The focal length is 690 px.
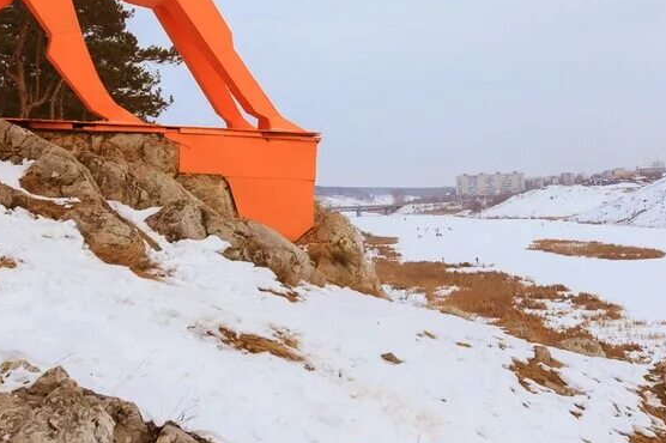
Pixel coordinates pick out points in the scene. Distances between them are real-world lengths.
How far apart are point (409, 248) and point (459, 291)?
17.1 metres

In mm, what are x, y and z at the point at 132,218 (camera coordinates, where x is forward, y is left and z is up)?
(7611, 2108, 76)

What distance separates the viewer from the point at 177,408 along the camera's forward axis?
13.6 ft

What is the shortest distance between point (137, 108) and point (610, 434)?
620 inches

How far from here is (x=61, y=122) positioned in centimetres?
845

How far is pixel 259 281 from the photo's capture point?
709 centimetres

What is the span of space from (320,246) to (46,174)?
139 inches

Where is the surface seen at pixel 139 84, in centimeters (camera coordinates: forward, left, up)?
(1834, 503, 369)

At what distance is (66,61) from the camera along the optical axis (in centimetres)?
808

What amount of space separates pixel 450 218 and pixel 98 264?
67779 mm

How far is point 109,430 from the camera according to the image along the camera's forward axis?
3.45 metres

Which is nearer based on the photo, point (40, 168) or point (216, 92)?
point (40, 168)

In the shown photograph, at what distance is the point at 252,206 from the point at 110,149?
1831 millimetres

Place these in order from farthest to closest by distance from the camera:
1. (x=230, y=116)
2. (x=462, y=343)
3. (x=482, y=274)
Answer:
(x=482, y=274), (x=230, y=116), (x=462, y=343)

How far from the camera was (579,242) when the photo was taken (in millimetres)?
41430

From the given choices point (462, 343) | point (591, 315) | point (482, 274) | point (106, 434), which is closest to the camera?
point (106, 434)

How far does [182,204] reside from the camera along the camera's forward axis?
7.94 m

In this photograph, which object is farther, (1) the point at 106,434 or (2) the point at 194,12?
(2) the point at 194,12

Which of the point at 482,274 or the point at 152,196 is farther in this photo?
the point at 482,274

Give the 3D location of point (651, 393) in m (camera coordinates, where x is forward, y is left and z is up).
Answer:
(7.40, -3.41, -1.80)

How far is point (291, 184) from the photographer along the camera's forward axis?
9090 mm

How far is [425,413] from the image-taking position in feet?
17.1

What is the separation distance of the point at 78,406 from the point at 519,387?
431 cm
